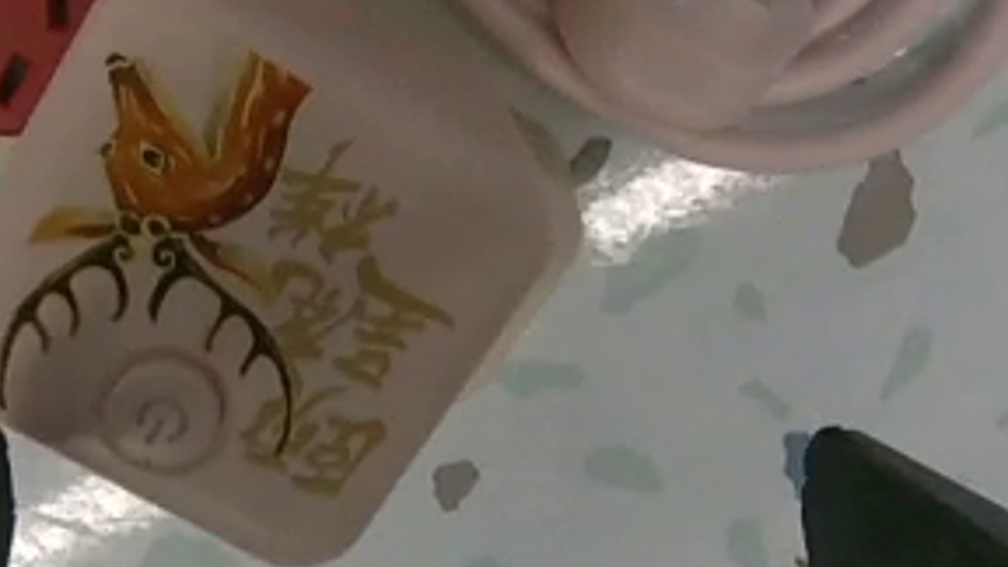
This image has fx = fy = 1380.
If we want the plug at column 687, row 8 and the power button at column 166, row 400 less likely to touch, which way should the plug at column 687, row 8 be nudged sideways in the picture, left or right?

right

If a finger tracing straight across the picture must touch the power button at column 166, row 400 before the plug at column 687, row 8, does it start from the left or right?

left

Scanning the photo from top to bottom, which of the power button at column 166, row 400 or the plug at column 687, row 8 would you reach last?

the power button

